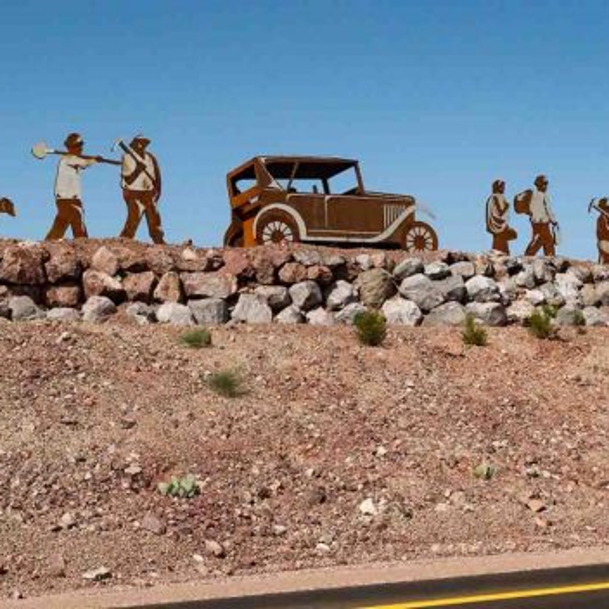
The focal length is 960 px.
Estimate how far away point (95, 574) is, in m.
11.684
